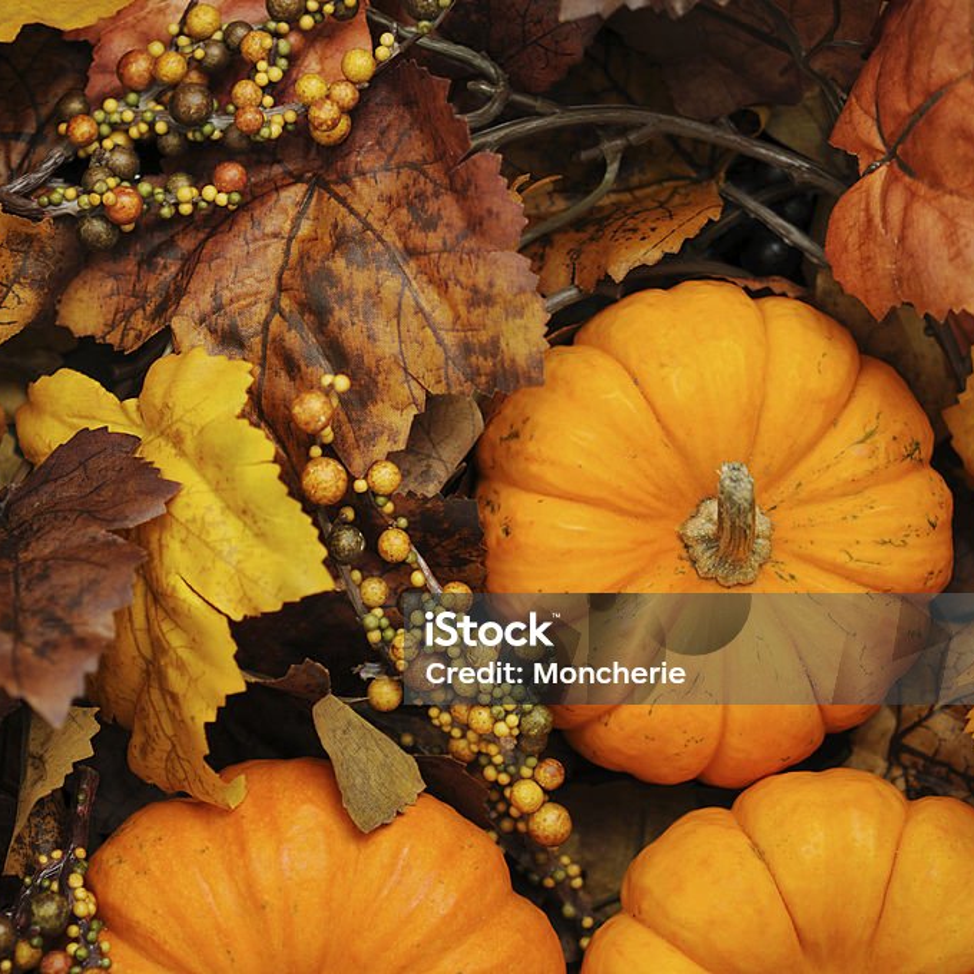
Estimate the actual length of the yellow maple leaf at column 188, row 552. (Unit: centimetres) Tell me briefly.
I'd put the yellow maple leaf at column 188, row 552 at 7.9 cm.

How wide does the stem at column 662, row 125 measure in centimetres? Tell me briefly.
roughly 0.4 cm

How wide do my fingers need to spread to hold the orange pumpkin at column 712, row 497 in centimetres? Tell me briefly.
Just about 9.2 cm.

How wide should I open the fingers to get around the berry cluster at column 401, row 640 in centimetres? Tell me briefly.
Just about 2.5 cm.

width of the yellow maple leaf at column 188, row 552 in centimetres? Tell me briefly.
5.3 cm or so.

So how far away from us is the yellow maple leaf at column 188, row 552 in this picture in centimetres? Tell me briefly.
Roughly 39.0 cm from the viewpoint.

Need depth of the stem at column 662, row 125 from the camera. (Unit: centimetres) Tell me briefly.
Looks like 42.9 cm.

